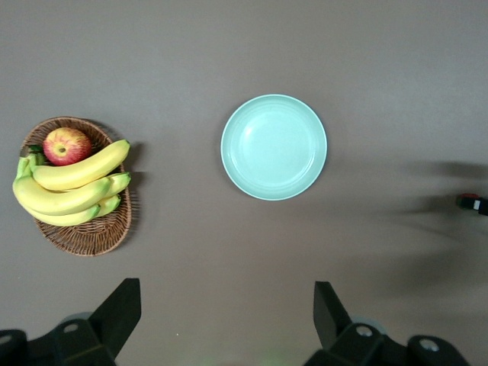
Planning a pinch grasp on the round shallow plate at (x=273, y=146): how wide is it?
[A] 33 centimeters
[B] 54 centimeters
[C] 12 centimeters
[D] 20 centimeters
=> [D] 20 centimeters
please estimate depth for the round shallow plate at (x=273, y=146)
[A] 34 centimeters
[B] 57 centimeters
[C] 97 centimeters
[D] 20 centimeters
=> [B] 57 centimeters
